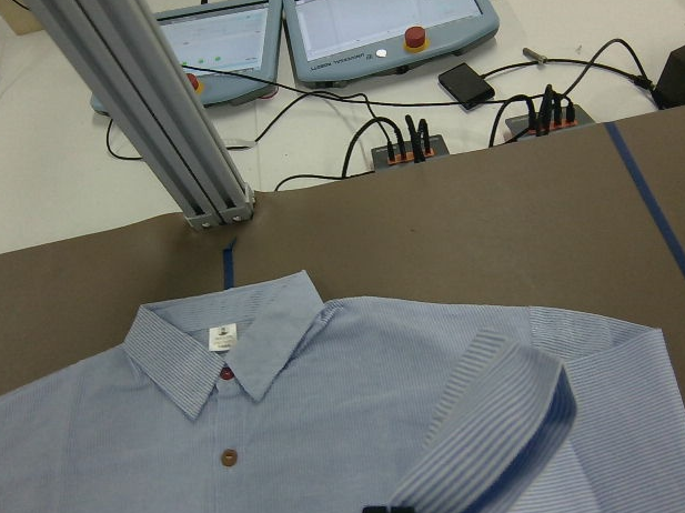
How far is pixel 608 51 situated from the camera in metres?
0.709

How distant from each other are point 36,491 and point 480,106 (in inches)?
25.83

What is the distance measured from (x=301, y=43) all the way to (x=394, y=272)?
0.464m

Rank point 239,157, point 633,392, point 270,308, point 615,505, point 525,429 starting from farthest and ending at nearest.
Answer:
point 239,157 → point 270,308 → point 633,392 → point 615,505 → point 525,429

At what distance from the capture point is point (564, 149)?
510 millimetres

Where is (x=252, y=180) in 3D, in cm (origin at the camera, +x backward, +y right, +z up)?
(-70.1, -12.3, 10.4)

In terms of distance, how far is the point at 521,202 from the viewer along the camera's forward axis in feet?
1.600

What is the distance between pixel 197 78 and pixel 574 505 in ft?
2.372

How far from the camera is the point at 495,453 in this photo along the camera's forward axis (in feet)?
0.542

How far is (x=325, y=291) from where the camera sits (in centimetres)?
47.7

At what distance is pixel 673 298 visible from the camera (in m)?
0.418

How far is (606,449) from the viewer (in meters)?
0.371

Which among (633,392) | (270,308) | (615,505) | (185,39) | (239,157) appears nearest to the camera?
(615,505)

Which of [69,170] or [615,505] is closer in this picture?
[615,505]

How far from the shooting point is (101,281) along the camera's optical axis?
525 millimetres

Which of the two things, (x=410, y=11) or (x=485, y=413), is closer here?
(x=485, y=413)

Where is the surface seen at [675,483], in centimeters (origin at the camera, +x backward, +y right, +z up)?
(-35.3, 23.1, -15.8)

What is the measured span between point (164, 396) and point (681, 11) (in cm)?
83.7

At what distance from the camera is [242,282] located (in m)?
0.496

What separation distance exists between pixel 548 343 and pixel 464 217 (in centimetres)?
14.1

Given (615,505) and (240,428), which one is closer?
(615,505)

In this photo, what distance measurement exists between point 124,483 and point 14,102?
2.472 ft

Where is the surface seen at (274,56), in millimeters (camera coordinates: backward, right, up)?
(-779, -102, 304)
